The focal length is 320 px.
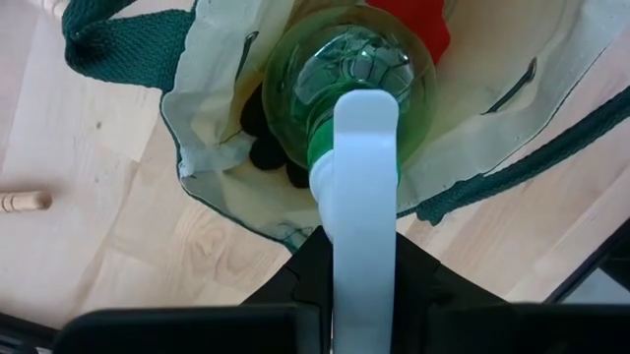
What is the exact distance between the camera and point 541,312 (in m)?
0.04

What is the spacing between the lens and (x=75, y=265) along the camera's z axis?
29.3cm

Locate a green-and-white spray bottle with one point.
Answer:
(346, 88)

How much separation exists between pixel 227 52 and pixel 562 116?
10.94 inches

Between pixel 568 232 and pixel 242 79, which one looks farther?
pixel 568 232

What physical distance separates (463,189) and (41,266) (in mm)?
361

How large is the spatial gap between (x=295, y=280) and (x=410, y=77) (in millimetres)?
99

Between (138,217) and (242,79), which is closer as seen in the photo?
(242,79)

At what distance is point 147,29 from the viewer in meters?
0.10

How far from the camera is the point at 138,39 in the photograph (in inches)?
4.05

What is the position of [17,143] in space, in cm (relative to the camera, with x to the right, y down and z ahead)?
(-23.6, -2.9, 24.8)

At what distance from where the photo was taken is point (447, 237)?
302 millimetres

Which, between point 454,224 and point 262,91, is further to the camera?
point 454,224

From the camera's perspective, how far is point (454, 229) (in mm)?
299

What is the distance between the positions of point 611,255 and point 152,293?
0.46 meters

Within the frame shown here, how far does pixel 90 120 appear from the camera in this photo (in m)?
0.24

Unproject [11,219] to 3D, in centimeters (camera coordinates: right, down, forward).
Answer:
(-26.3, 3.4, 27.1)

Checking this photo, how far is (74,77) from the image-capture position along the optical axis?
0.759ft
